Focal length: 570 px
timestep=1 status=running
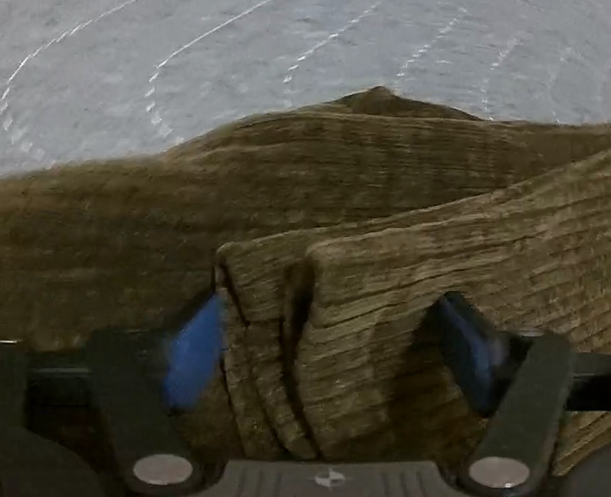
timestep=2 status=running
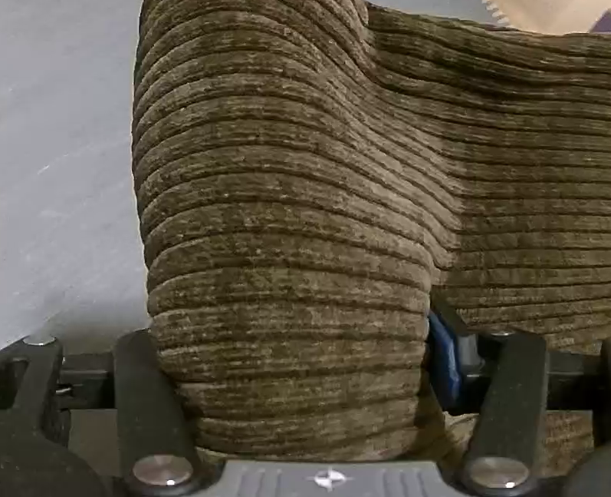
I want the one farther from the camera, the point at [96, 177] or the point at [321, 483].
The point at [96, 177]
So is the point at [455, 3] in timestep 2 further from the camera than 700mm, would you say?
Yes
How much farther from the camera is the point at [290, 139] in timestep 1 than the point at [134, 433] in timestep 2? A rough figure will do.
90mm
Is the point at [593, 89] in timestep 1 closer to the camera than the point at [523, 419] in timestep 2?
No
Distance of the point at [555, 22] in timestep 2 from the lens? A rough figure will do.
1467mm
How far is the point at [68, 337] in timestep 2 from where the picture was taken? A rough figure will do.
265mm
